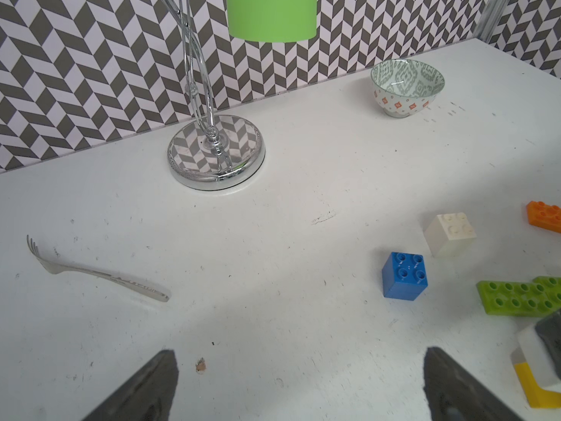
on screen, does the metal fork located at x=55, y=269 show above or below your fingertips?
Above.
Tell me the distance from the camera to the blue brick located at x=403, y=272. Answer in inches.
9.8 inches.
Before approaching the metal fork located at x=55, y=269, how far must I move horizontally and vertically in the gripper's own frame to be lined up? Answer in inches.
10.1 inches left, 3.9 inches down.
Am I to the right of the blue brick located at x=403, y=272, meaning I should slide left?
No.
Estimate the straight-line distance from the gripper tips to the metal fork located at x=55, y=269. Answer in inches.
12.6 inches.
